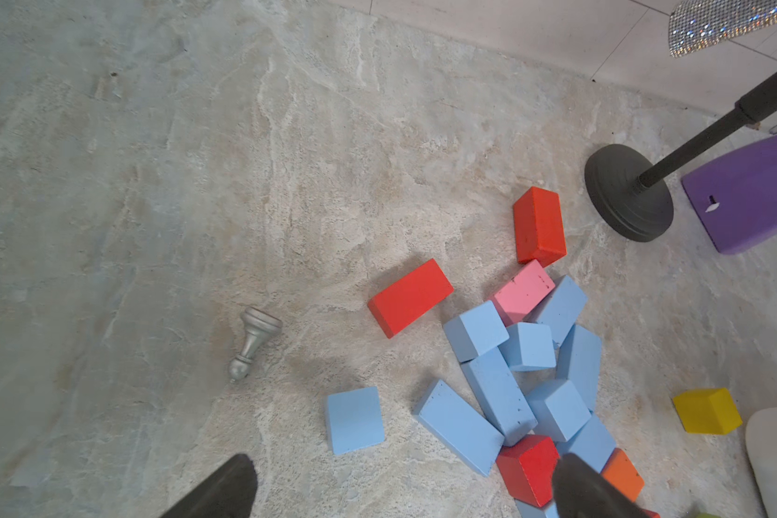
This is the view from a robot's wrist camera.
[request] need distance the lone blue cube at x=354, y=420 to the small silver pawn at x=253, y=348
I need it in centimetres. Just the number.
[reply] 7.2
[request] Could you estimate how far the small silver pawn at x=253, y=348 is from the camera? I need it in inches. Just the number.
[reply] 7.3
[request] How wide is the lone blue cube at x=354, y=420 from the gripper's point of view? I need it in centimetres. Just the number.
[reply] 3.0
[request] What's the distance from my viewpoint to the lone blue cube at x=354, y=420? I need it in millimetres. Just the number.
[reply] 171
